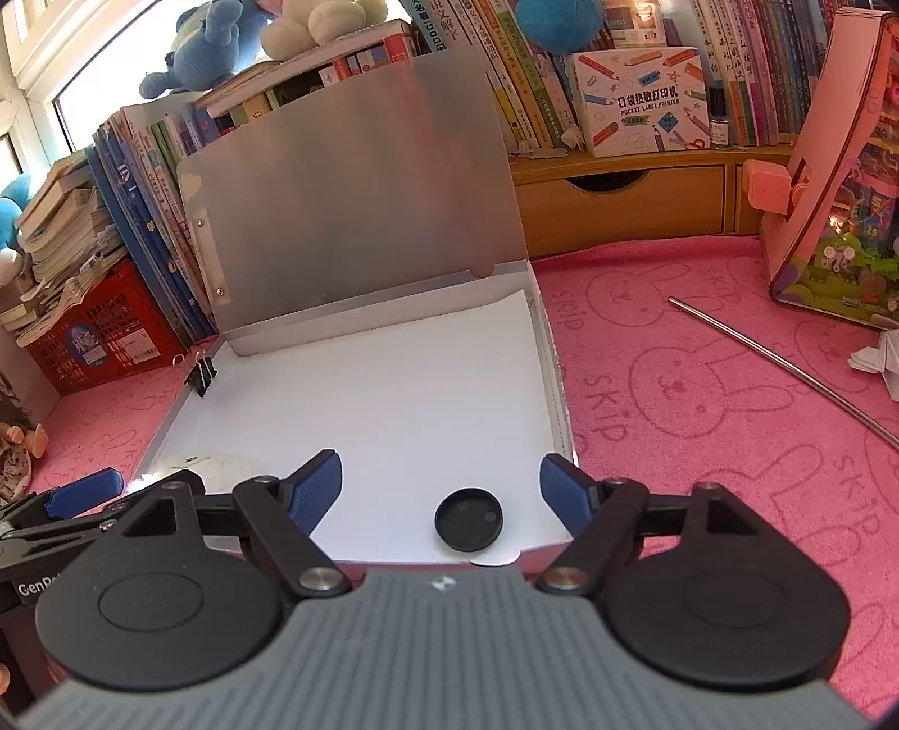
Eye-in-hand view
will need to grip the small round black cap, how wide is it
33 millimetres
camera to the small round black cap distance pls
191 millimetres
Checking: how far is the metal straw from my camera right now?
203 millimetres
